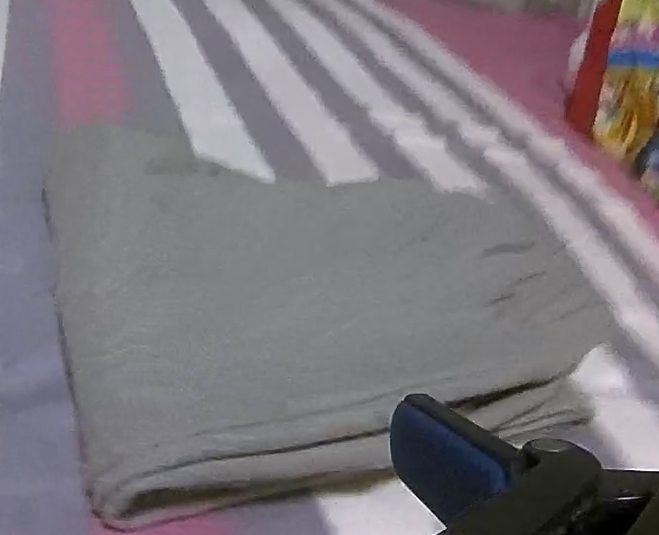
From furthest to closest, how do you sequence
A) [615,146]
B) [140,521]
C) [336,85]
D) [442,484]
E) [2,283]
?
[615,146] > [336,85] > [2,283] > [140,521] > [442,484]

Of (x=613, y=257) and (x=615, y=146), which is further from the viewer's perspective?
(x=615, y=146)

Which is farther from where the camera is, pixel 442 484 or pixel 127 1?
pixel 127 1

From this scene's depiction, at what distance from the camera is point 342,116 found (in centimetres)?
68.2

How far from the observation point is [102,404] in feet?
0.881

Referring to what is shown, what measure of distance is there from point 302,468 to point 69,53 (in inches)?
19.42

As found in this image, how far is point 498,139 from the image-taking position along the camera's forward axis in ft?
2.525

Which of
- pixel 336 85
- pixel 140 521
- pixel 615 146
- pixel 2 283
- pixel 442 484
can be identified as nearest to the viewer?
pixel 442 484

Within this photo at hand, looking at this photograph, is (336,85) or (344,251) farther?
(336,85)

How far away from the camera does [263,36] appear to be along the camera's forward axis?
821mm

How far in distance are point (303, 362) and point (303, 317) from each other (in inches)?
1.27

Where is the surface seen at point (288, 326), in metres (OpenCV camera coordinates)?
(-0.018, 0.026, 0.325)

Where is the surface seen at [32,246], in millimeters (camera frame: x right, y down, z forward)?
(-162, -11, 377)

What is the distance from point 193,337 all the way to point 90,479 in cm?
7.9

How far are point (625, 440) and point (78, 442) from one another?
313 millimetres

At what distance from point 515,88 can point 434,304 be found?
2.270ft

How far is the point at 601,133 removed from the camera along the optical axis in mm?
924

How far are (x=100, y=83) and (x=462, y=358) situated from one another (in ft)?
1.312

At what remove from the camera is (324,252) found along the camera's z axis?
0.385 metres

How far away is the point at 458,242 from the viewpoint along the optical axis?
43.2 cm

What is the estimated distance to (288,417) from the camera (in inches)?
10.83

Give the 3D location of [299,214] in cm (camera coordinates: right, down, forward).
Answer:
(-1.7, -3.0, 40.9)

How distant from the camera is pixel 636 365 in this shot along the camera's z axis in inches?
19.13
